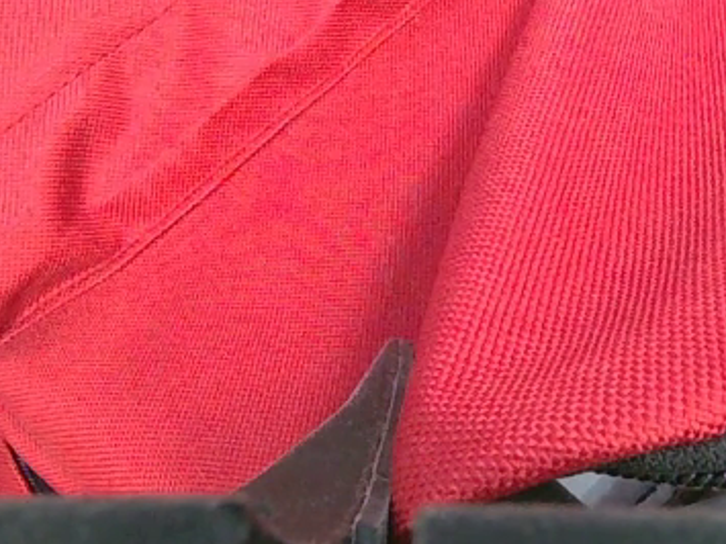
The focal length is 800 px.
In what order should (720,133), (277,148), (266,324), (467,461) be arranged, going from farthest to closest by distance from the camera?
1. (277,148)
2. (266,324)
3. (720,133)
4. (467,461)

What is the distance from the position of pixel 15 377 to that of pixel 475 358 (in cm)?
15.4

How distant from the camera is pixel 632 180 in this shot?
127mm

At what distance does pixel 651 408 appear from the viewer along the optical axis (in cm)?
9.4

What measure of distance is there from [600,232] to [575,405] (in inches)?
1.37

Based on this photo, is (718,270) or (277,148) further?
(277,148)

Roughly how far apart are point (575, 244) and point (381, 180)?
0.110 metres

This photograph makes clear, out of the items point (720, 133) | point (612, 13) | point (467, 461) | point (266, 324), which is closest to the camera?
point (467, 461)

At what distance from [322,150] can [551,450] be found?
15.3 centimetres

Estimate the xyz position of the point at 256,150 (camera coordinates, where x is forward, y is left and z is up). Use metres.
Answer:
(0.231, 0.029, 0.034)

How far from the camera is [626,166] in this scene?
130 millimetres

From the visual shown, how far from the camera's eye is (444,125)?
0.735ft

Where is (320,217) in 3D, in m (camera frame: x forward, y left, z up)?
(0.223, 0.011, 0.015)

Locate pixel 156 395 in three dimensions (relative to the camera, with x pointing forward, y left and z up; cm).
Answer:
(20.9, 5.1, -3.1)

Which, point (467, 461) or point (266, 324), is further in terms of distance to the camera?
point (266, 324)

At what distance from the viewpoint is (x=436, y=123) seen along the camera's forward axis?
0.738ft

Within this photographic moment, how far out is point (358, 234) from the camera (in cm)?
21.9

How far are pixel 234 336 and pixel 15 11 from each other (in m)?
0.109

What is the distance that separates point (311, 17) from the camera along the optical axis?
228 mm

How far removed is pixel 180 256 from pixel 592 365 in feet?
0.482

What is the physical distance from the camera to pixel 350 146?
22.9 centimetres

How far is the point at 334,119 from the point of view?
0.760 ft

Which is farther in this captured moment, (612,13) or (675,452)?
(612,13)
